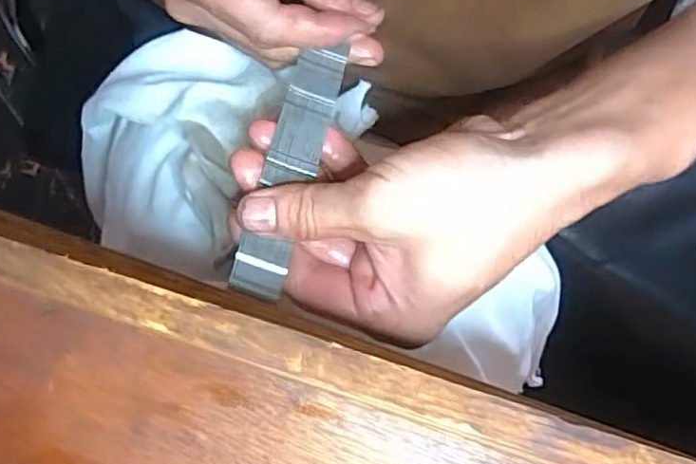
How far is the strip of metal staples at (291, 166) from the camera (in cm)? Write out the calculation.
Opposite edges: (325, 48), (251, 296)
Actual size ≈ 11.5 cm
Size in pixels = sqrt((325 - 251)^2 + (296 - 48)^2) = 259 px
Focal length ≈ 660 px
Depth = focal length * actual size / size in pixels = 660 * 11.5 / 259 = 29.3 cm
